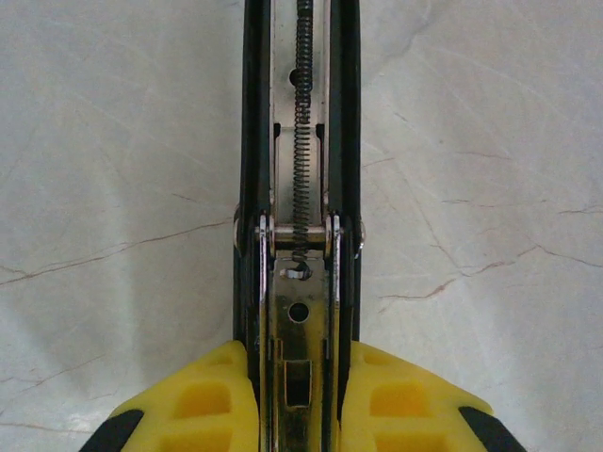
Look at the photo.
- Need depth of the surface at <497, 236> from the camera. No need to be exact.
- Approximately 14cm.
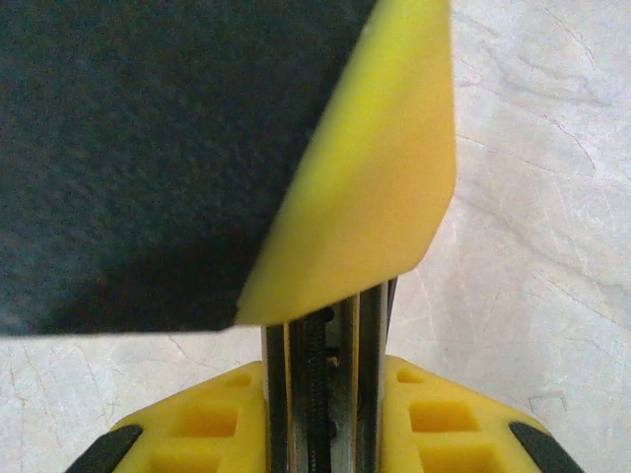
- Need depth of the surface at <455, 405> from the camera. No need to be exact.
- Approximately 7cm.
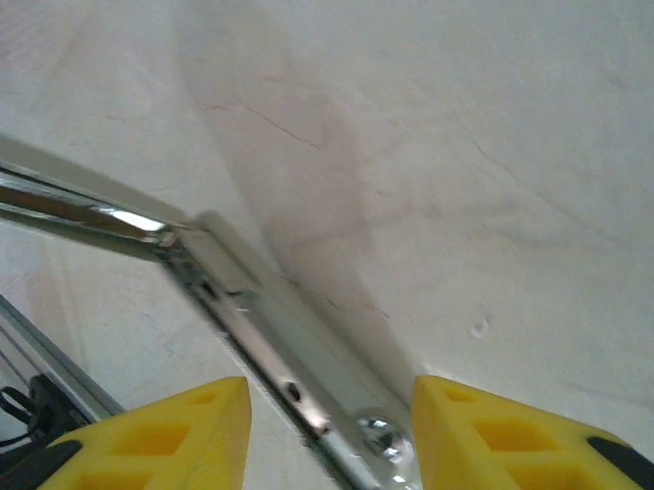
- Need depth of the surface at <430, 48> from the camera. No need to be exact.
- Approximately 16cm.
